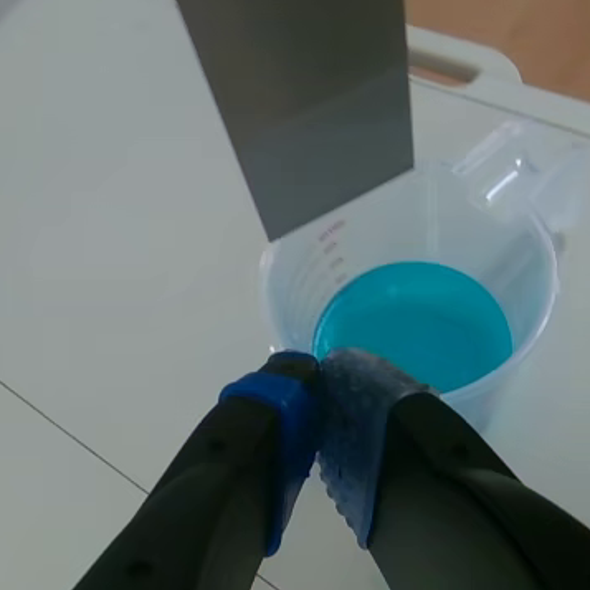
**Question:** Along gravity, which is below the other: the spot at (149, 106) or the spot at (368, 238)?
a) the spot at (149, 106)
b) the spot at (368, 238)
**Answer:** a

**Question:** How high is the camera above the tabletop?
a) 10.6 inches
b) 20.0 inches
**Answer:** a

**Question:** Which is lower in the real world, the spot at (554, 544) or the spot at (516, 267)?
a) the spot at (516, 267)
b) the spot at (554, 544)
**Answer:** a

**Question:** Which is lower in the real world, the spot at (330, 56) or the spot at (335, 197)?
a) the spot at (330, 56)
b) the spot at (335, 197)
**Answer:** b

